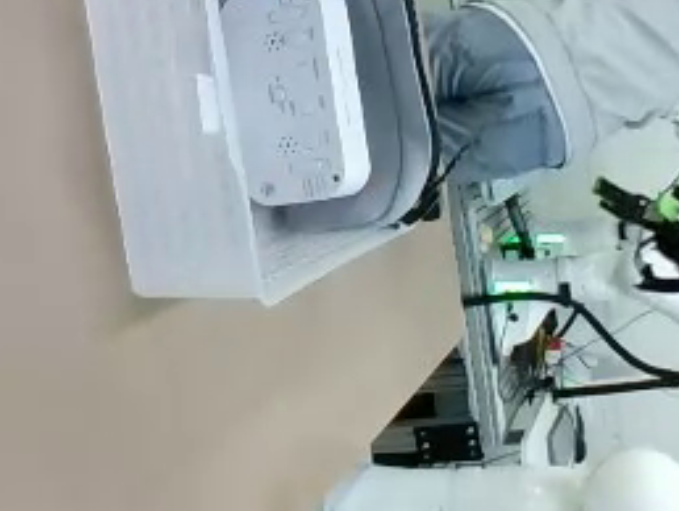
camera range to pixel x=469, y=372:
205.7 cm
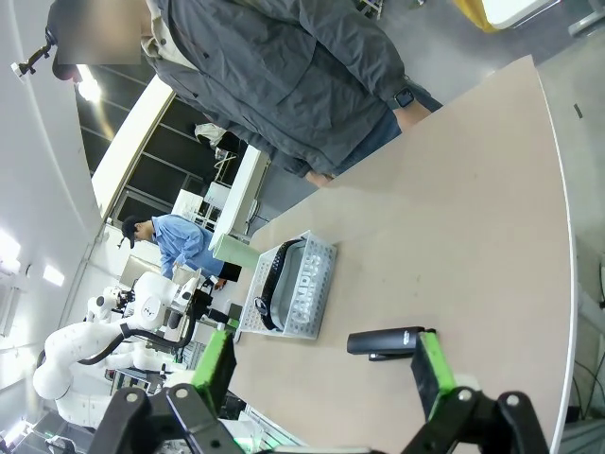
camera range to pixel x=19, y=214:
218.5 cm
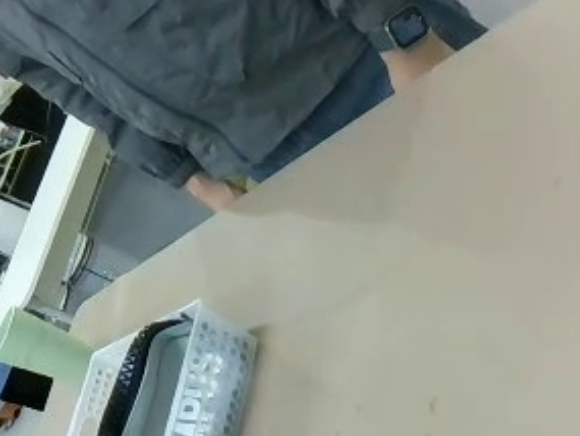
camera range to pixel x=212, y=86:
76.9 cm
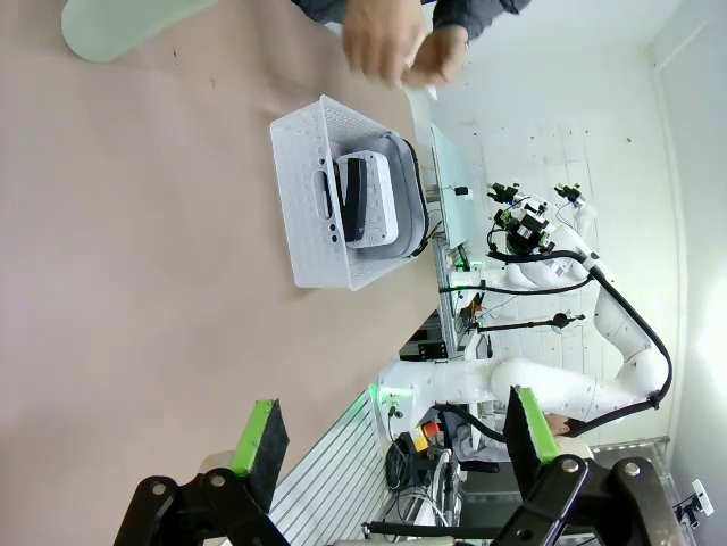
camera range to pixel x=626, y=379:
79.4 cm
